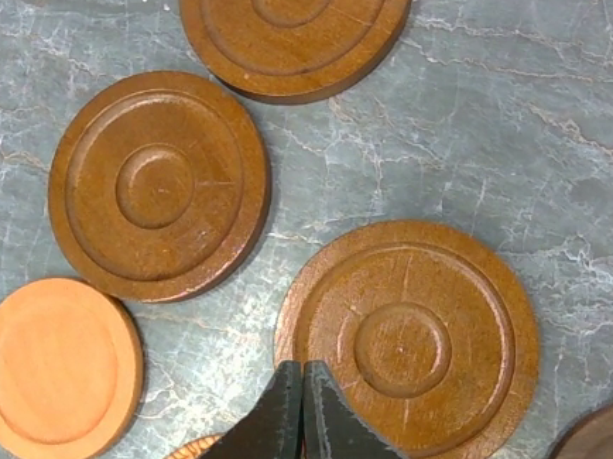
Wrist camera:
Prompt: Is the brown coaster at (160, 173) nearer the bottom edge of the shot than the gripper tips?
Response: No.

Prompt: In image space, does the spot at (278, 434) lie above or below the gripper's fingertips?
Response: The spot at (278, 434) appears below the gripper's fingertips in the photo.

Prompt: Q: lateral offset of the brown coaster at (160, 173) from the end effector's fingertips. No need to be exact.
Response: I'd say 69 mm to the left.

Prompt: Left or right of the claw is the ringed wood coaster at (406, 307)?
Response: Right for the ringed wood coaster at (406, 307).

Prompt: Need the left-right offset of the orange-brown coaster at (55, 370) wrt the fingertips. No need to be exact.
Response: From here, 120 mm to the left.

